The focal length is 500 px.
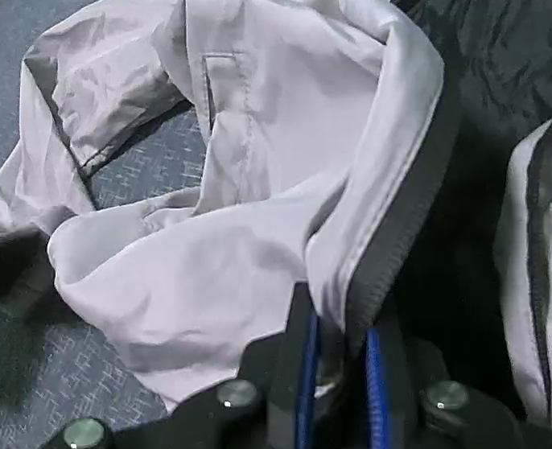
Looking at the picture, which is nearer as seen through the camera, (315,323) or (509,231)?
(315,323)

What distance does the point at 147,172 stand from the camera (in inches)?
13.90

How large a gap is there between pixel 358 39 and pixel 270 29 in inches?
1.63

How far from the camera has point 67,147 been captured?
14.78 inches

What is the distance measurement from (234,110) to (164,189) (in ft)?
0.458

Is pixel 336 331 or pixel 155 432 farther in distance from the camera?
pixel 336 331

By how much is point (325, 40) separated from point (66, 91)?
298 mm

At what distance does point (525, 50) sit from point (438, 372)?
0.208m

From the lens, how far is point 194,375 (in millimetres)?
172

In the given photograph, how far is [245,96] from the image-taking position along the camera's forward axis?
0.204 metres

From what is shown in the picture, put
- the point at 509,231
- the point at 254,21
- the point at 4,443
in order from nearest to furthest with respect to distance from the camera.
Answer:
1. the point at 509,231
2. the point at 254,21
3. the point at 4,443

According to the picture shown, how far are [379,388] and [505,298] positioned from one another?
82mm

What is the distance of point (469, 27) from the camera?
0.249 metres

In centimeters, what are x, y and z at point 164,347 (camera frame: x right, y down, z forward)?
(-4.0, 4.4, 17.0)

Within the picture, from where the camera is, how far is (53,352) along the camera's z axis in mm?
337

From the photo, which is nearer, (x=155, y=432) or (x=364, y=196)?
(x=155, y=432)

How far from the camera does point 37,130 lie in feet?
1.234

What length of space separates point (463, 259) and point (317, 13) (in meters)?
0.117

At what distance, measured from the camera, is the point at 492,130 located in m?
0.217

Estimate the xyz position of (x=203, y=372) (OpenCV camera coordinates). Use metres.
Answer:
(-0.026, 0.052, 0.168)

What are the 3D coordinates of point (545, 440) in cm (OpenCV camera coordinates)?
(4.3, 3.8, 6.8)

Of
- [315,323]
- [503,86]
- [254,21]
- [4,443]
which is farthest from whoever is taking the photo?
[4,443]

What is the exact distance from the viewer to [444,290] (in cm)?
19.7
